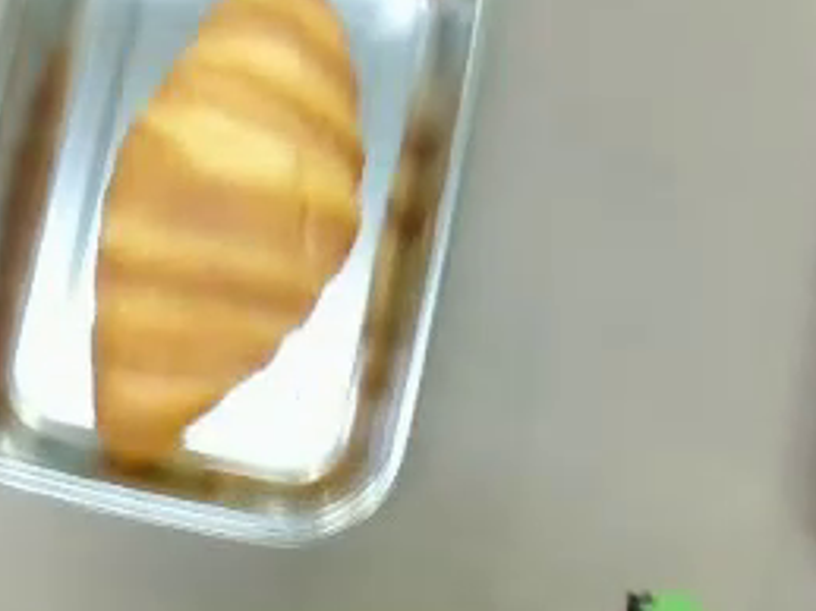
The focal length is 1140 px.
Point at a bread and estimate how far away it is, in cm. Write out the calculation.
Location: (231, 206)
Endpoints: (95, 407), (345, 32)
Span in pixels = sqrt((345 - 95)**2 + (407 - 32)**2) = 451 px
Real span ~ 12.6 cm
Distance from the camera = focal length * real span / span in pixels = 1140 * 12.6 / 451 = 31.8 cm
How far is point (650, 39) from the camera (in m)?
0.341
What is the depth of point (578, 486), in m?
0.331
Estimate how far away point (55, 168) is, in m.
0.338
